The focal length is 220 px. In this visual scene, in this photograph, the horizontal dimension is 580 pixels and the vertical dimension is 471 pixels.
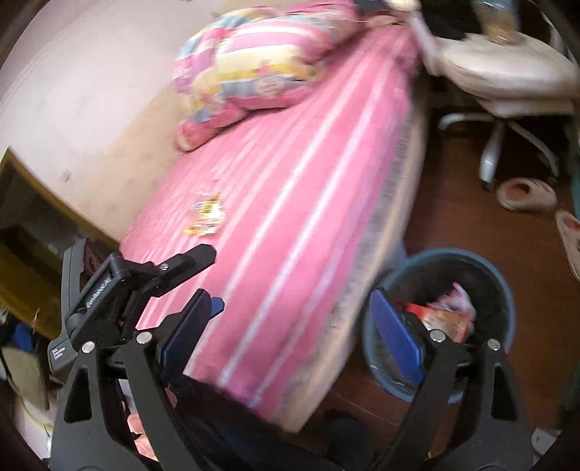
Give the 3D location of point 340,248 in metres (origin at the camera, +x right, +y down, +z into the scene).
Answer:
(0.084, 0.027, 0.371)

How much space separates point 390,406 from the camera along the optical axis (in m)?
0.44

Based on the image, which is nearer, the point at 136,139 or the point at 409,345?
the point at 409,345

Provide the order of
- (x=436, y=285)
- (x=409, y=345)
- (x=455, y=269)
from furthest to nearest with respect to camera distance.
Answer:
1. (x=436, y=285)
2. (x=455, y=269)
3. (x=409, y=345)

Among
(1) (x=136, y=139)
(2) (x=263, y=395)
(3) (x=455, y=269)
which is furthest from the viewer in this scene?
(1) (x=136, y=139)

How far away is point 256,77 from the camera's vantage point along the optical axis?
1.746ft

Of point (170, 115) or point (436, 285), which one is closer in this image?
point (436, 285)

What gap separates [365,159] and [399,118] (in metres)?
0.21

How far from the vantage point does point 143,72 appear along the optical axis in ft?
4.25

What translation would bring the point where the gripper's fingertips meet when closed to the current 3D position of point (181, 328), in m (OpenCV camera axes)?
(-0.046, 0.003, -0.051)

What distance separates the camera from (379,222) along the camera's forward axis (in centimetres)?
46.8

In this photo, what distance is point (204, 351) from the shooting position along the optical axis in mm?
310

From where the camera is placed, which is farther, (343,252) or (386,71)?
(386,71)

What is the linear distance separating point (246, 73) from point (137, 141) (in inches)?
60.31

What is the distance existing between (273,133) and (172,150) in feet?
5.30

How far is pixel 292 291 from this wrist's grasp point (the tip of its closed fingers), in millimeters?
212

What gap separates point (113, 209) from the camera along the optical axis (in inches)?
56.66

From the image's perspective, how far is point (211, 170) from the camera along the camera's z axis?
2.261 feet

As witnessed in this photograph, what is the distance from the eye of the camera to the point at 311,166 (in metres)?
0.40

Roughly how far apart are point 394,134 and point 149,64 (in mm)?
2198

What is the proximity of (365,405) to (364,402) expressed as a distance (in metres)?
0.01

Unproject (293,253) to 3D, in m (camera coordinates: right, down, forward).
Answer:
(0.005, 0.034, 0.352)

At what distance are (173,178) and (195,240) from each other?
826mm

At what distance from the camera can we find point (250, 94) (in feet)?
1.98

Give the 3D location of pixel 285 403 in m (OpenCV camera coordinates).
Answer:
(-0.010, 0.318, 0.326)

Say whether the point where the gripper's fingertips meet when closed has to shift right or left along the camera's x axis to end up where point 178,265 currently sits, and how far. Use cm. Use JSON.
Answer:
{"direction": "left", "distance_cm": 7.3}

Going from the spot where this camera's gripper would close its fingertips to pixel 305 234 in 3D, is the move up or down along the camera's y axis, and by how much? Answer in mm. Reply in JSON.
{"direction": "up", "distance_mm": 33}
